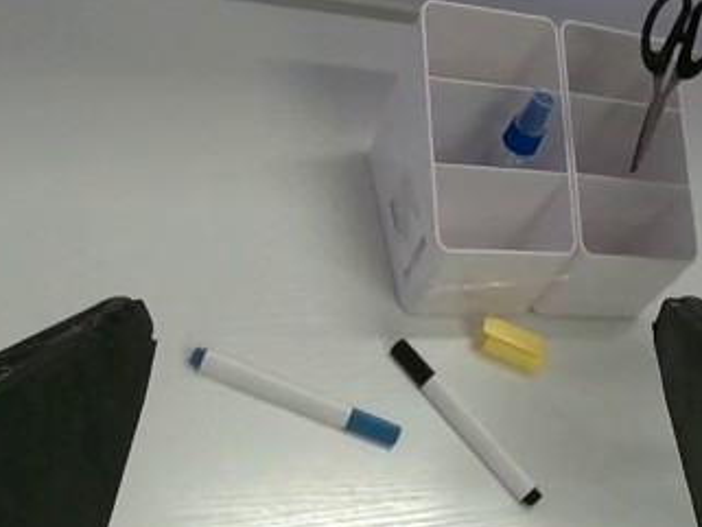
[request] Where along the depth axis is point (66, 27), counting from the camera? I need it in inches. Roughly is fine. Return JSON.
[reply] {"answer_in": 24}
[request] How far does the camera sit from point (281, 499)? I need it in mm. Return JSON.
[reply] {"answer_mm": 445}
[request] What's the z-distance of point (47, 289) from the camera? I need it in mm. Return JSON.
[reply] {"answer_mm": 479}
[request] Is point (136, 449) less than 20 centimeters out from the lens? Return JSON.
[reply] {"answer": false}
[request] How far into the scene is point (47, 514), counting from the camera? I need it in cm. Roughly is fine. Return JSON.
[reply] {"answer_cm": 12}
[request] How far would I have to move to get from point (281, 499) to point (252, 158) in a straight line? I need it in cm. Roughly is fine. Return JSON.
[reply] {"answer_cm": 23}
